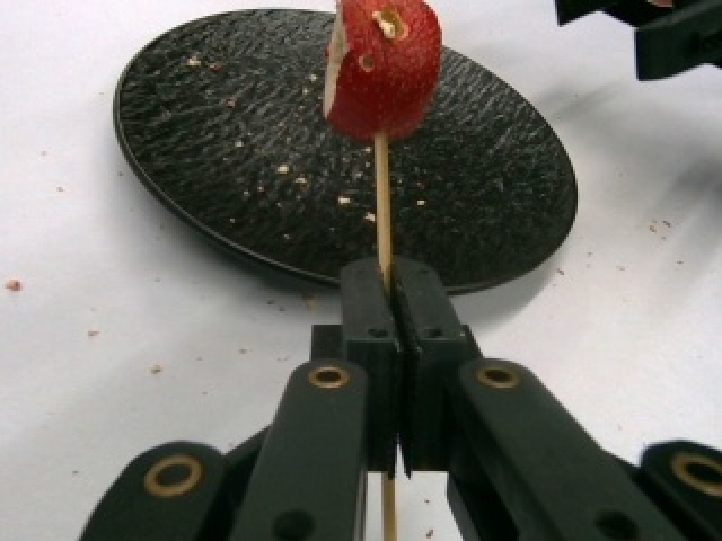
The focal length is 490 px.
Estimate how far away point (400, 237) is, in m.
0.19
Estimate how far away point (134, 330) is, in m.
0.16
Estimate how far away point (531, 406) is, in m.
0.06
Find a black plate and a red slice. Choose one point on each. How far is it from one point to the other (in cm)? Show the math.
Black plate: at (219, 118), depth ≈ 21.9 cm
Red slice: at (384, 39), depth ≈ 9.0 cm
Difference across the image ≈ 6.5 cm
Depth difference = 21.9 - 9.0 = 12.9 cm
Total distance = √(difference across the image² + depth difference²) = √(6.5² + 12.9²) = 14.4 cm
